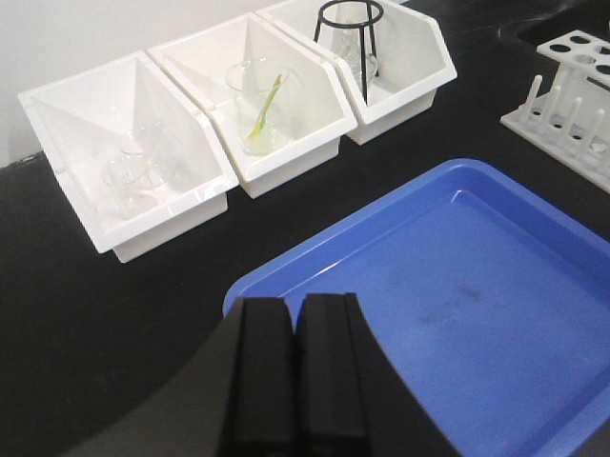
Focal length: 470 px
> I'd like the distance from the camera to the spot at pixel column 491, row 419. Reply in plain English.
37.6 cm or so.
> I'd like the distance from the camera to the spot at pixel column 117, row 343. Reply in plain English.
45.0 cm or so.
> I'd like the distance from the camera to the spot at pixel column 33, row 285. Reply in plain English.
50.4 cm or so.
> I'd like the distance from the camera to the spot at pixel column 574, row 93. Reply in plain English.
55.6 cm or so.
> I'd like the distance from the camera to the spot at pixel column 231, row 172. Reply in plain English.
50.4 cm or so.
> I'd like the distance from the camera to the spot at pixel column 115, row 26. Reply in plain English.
62.8 cm or so.
